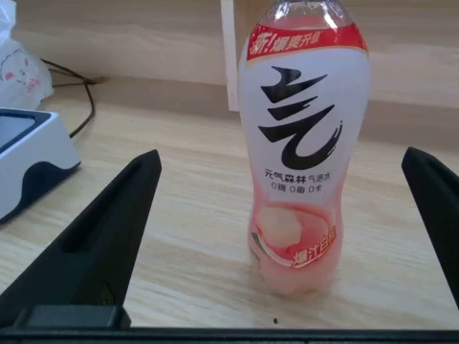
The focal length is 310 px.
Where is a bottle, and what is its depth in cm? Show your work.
Pixel: (301, 152)
Opposite edges: (247, 147), (354, 147)
Size in pixels = 354 - 247 = 107 px
True size ≈ 5.4 cm
Depth = focal length · true size / size in pixels = 310 · 5.4 / 107 = 15.6 cm
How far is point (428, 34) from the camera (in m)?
0.415
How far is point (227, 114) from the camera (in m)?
0.477
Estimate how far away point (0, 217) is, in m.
0.286
